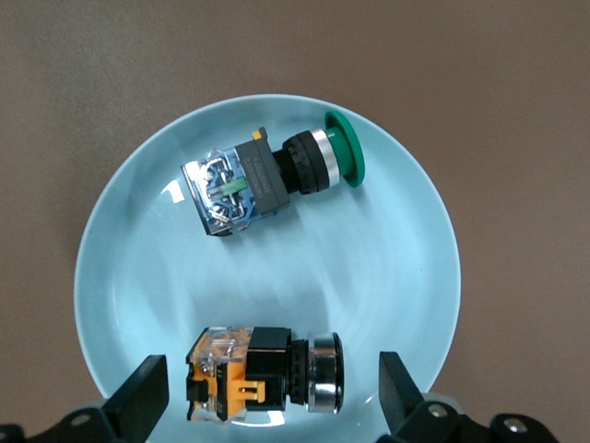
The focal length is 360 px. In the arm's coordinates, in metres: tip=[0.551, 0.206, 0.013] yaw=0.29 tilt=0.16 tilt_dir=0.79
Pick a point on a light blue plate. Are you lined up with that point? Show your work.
Light blue plate: pixel (387, 268)
Where the gripper would land: (275, 360)
Gap right in the image ≈ 0.064 m
Gap up in the image ≈ 0.038 m
Image right, in the arm's axes = (cos(yaw), sin(yaw)) = (cos(0.29), sin(0.29)) = (0.958, 0.286)
Image up, in the arm's axes = (-sin(yaw), cos(yaw)) = (-0.286, 0.958)
Move = gap right × image right + gap up × image up = 0.064 × (0.958, 0.286) + 0.038 × (-0.286, 0.958) = (0.050, 0.055) m
Target = tip + move = (0.551, 0.206) + (0.050, 0.055) = (0.601, 0.261) m
Length of the move = √(0.050² + 0.055²) = 0.074 m
Lined up (within 0.02 m)? 0.074 ≥ 0.02, so no
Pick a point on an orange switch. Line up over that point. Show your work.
Orange switch: pixel (263, 377)
Where the gripper would land: (275, 360)
Gap right in the image ≈ -0.007 m
Gap up in the image ≈ -0.001 m
Image right, in the arm's axes = (cos(yaw), sin(yaw)) = (cos(0.29), sin(0.29)) = (0.958, 0.286)
Image up, in the arm's axes = (-sin(yaw), cos(yaw)) = (-0.286, 0.958)
Move = gap right × image right + gap up × image up = -0.007 × (0.958, 0.286) + (-0.001) × (-0.286, 0.958) = (-0.006, -0.003) m
Target = tip + move = (0.551, 0.206) + (-0.006, -0.003) = (0.545, 0.203) m
Length of the move = √((-0.006)² + (-0.003)²) = 0.007 m
Lined up before the move (within 0.02 m)? 0.007 < 0.02, so yes
